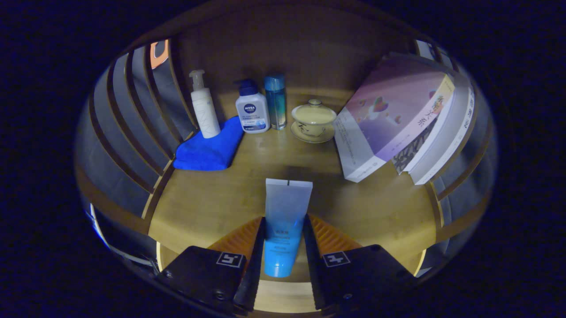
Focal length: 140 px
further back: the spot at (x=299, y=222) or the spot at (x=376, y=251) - The spot at (x=299, y=222)
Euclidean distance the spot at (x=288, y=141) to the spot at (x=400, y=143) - 20 cm
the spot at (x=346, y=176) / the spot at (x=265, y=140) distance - 17 cm
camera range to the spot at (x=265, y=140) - 28 cm
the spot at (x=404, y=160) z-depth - 19 cm
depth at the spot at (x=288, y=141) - 27 cm
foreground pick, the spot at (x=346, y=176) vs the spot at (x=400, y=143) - The spot at (x=400, y=143)
